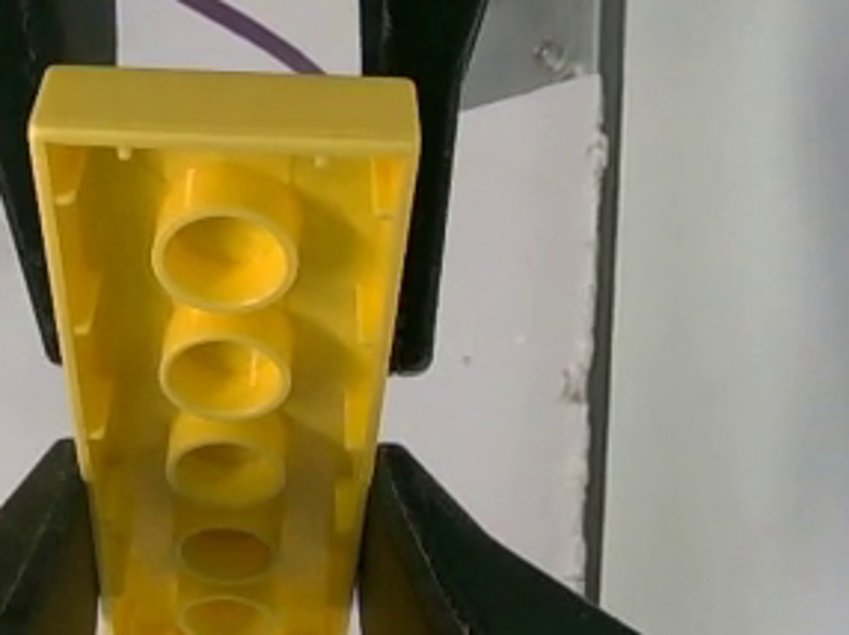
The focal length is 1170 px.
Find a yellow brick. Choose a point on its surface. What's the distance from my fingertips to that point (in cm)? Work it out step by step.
Where the fingertips would meet: pixel (231, 469), depth ≈ 14.9 cm
Yellow brick: pixel (221, 209), depth ≈ 9.7 cm
Ahead = object depth - fingertip depth = 9.7 - 14.9 = -5.2 cm
Right of the fingertips ≈ 0.0 cm
Down from the fingertips ≈ -2.9 cm
Distance = √(ahead² + right² + down²) = √((-5.2)² + 0.0² + (-2.9)²) = 6.0 cm
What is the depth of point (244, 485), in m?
0.128
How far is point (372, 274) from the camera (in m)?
0.106
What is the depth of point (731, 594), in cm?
37.0
